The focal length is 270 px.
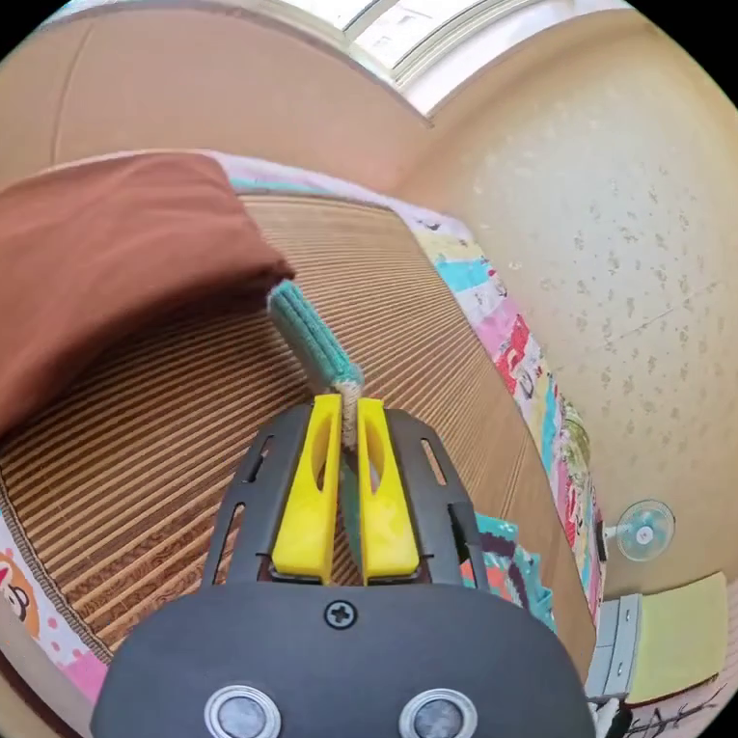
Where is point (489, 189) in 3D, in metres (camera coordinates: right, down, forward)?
(0.694, -1.047, 1.317)

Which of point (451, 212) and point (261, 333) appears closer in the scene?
point (261, 333)

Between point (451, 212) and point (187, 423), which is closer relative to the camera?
point (187, 423)

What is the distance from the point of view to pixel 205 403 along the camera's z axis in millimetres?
227

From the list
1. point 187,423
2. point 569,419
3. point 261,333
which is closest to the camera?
point 187,423

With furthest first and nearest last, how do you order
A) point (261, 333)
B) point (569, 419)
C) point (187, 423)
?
point (569, 419), point (261, 333), point (187, 423)

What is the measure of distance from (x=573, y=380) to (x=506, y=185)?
116.7 centimetres

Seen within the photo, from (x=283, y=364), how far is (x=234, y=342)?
58mm

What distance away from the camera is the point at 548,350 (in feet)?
4.594

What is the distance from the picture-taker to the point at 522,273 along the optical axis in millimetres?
1372

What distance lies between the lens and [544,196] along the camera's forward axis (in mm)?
1156

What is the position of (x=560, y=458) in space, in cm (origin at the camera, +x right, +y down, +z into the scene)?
(87.9, 37.8, 102.3)

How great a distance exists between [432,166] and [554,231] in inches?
32.35

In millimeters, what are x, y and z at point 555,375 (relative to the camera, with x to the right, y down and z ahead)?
(1103, 9, 1408)

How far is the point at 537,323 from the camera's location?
139.9 centimetres

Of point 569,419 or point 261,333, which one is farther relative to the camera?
point 569,419

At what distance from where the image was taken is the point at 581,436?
1187mm

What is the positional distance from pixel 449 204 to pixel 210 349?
5.595ft

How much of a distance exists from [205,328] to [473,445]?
1.671ft

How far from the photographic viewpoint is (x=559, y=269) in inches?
49.03

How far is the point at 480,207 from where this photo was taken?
4.541ft

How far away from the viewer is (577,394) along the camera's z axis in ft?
4.428

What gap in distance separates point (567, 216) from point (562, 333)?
648 mm
